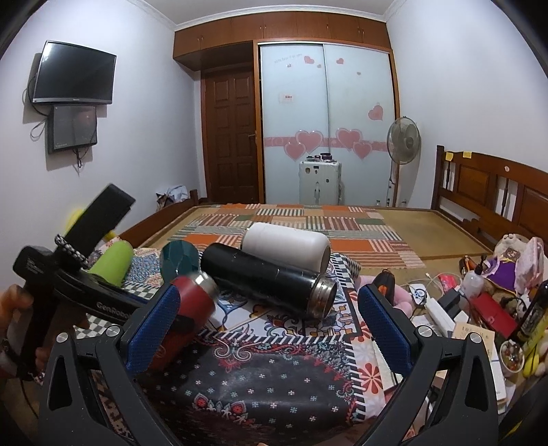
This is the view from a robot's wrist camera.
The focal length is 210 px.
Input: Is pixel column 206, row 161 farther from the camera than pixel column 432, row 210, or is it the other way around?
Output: Pixel column 206, row 161 is the more distant one.
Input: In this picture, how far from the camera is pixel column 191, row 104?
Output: Around 2.43 m.
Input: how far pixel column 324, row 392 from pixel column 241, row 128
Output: About 2.90 m, straight-line.
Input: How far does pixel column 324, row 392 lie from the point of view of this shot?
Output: Close to 0.15 m.
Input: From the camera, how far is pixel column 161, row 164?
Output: It's roughly 1.96 m from the lens.
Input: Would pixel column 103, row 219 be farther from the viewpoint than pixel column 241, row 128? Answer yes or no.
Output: no
